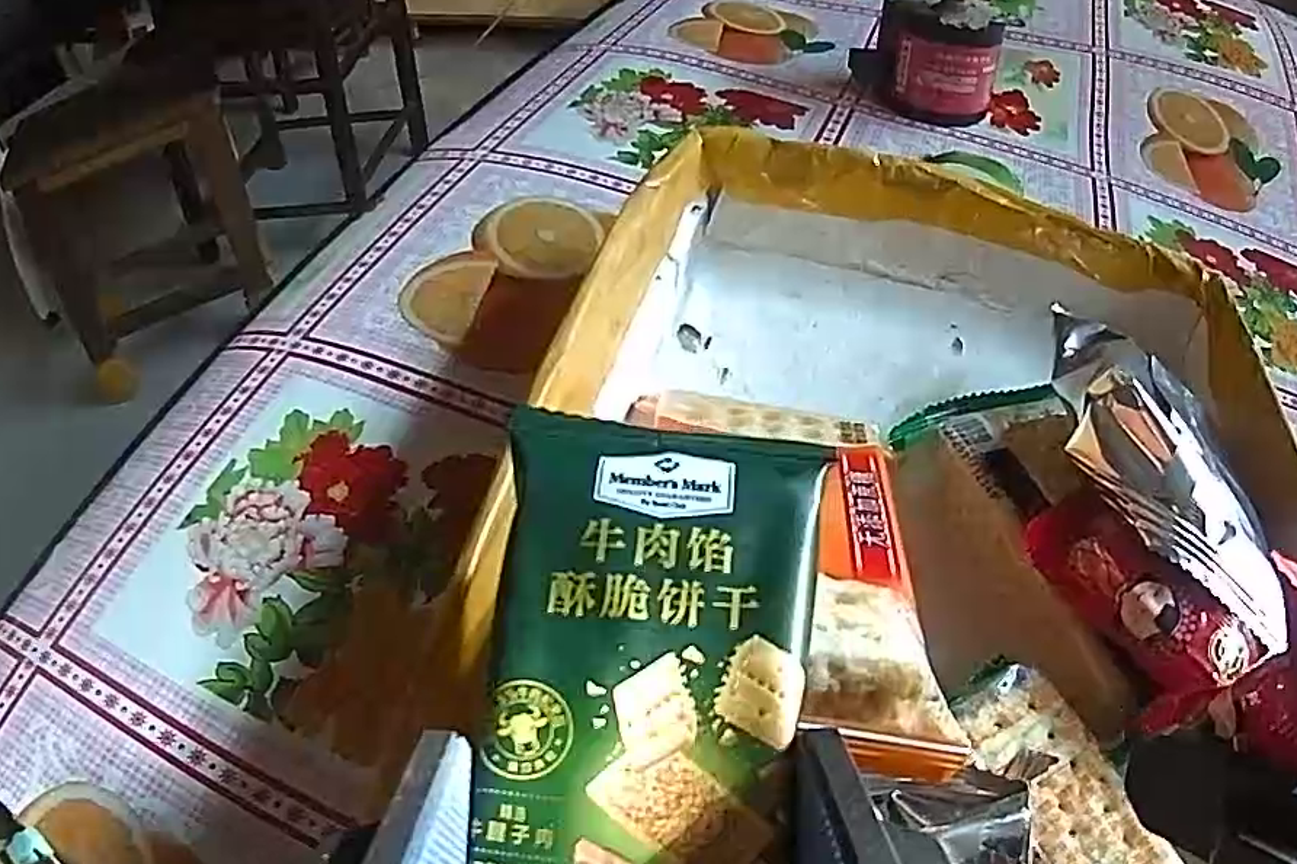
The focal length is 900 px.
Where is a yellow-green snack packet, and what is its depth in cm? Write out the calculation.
Position in the image: (653, 605)
Edges: (488, 708), (788, 744)
Size in pixels = √((788 − 488)² + (744 − 708)²) = 302 px
Real size ≈ 4.1 cm
Distance = focal length × real size / size in pixels = 900 × 4.1 / 302 = 12.2 cm
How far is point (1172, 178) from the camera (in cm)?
34.0
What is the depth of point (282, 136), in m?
1.78
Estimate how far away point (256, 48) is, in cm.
125.7
